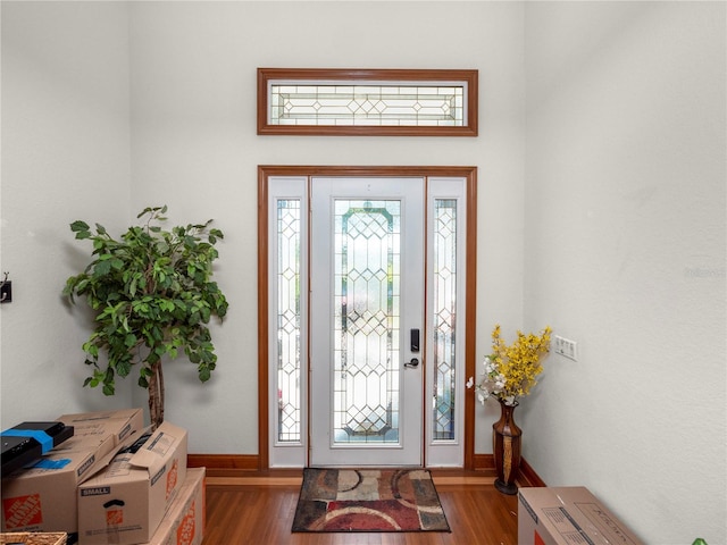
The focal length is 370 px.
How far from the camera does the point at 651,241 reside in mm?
1517

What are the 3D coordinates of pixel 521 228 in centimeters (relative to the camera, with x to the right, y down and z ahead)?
(117, -32, 271)

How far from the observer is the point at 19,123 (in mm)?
1828

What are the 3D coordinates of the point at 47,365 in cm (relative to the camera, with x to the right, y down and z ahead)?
(-173, 51, 201)

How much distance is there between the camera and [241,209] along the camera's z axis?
267 cm

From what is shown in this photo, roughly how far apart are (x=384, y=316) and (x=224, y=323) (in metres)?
1.17

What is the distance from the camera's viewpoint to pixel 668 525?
142 cm

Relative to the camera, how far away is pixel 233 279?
2.68 m

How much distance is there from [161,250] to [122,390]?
4.02ft

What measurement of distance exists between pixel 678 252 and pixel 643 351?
440mm

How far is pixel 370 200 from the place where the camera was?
2.69 m

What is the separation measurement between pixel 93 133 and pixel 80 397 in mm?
1648

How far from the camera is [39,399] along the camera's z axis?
76.7 inches

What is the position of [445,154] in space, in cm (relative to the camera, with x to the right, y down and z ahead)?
(60, -86, 268)

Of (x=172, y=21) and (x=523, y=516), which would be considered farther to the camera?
(x=172, y=21)

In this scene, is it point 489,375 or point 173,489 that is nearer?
point 173,489

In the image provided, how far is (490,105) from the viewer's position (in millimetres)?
2678

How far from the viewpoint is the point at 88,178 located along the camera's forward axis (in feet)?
7.48

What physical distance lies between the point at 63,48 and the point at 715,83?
309 cm

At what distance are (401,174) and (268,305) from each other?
4.46ft

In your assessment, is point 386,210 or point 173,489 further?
point 386,210
